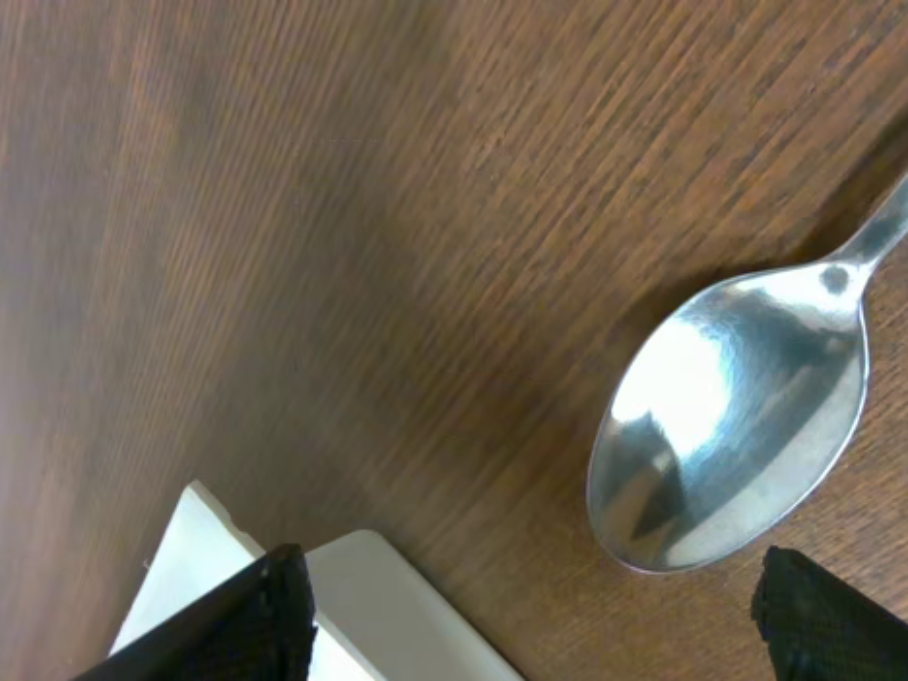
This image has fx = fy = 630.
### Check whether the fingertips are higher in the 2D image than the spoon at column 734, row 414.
No.

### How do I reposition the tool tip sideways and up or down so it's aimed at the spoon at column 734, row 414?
3.7 cm to the right and 1.2 cm up, then it's aligned.

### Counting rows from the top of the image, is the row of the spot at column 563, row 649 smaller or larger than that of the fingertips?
The row number is larger for the spot at column 563, row 649.

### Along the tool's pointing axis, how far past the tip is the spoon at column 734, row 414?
About 2.9 cm along the axis.

